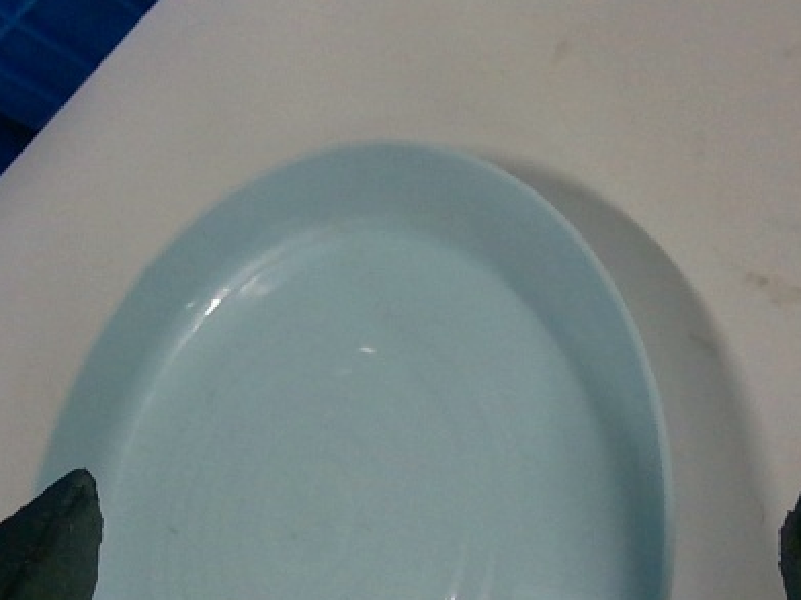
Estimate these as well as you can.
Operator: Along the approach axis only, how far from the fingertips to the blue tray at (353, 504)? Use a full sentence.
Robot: In the pointing direction, the distance still to close between the jaws and the blue tray at (353, 504) is 6.7cm.
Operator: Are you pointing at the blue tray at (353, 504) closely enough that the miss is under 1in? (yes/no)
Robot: no
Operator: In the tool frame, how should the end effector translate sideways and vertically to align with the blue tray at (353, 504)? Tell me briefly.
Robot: You'd move 1.3cm left and 6.3cm down.
